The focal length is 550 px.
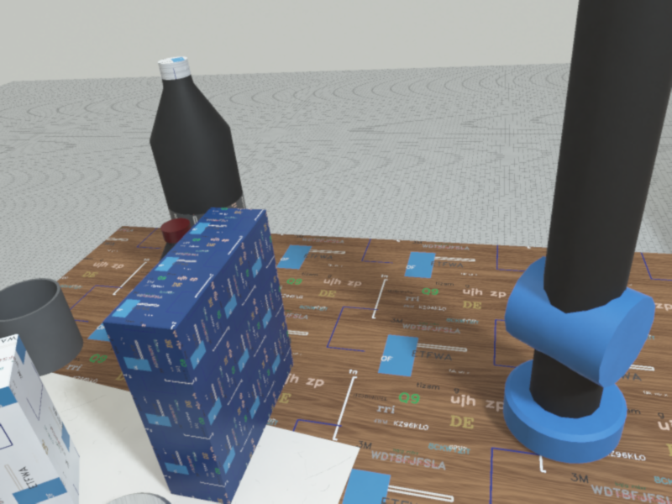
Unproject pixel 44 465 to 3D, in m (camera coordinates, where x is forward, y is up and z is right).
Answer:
(0.440, -0.172, -0.234)

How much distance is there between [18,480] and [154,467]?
11.2 cm

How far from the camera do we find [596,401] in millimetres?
467

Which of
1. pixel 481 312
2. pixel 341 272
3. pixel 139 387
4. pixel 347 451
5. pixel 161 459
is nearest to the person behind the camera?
pixel 139 387

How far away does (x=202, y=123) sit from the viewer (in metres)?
0.570

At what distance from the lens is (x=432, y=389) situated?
1.838ft

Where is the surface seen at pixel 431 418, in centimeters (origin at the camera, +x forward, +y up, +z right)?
(52.8, -16.1, 9.2)

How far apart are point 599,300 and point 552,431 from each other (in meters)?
0.129

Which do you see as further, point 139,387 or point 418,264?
point 418,264

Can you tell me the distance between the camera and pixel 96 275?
81.6 centimetres

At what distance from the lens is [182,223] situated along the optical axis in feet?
1.858

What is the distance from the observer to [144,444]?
53.3cm

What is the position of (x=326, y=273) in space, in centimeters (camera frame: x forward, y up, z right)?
(76.2, -3.0, -1.3)

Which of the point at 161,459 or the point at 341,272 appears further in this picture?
the point at 341,272

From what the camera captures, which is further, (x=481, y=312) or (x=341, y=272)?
(x=341, y=272)

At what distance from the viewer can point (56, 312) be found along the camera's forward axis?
623 mm

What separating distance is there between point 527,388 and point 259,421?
252 mm

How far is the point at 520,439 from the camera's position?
490 millimetres

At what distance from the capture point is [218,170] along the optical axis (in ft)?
1.940

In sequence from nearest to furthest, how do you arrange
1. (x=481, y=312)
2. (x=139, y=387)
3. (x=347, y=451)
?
(x=139, y=387) < (x=347, y=451) < (x=481, y=312)

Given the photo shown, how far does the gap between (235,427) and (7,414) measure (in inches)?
6.81

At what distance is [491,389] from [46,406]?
414 mm

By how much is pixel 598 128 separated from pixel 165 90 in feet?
1.369
